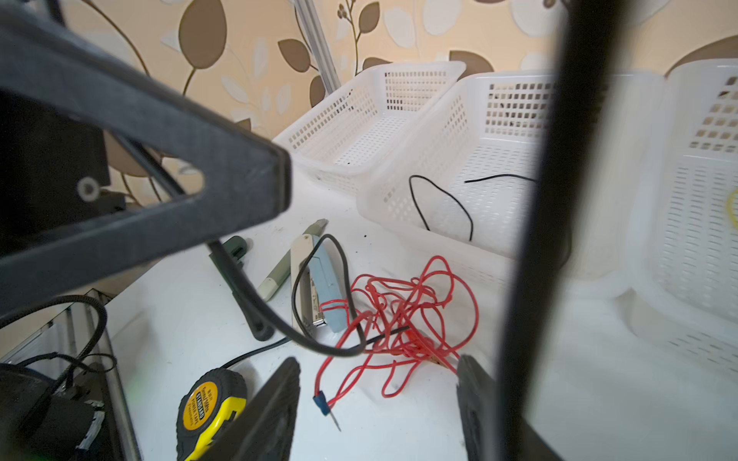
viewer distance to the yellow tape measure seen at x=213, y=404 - 272 millimeters
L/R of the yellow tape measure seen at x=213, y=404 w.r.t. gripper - Left
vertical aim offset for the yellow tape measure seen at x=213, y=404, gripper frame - 193 millimeters down
